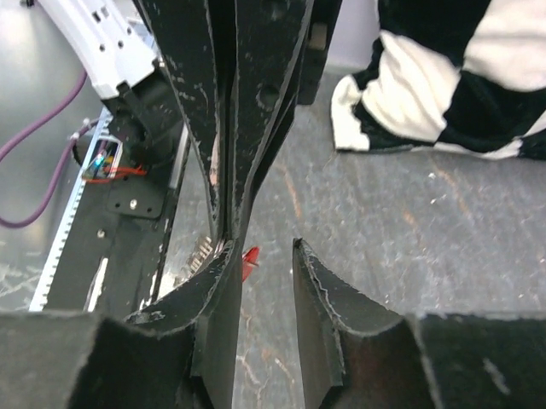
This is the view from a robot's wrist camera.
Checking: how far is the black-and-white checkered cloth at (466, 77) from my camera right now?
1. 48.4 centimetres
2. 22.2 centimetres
1. 48.4 centimetres

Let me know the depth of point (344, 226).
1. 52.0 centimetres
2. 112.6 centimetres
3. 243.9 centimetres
1. 52.0 centimetres

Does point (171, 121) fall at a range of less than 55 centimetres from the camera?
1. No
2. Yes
2. Yes

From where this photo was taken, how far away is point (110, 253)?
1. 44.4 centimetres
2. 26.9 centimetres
1. 44.4 centimetres

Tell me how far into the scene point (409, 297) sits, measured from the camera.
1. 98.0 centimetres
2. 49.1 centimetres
2. 49.1 centimetres

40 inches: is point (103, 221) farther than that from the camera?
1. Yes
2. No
2. No

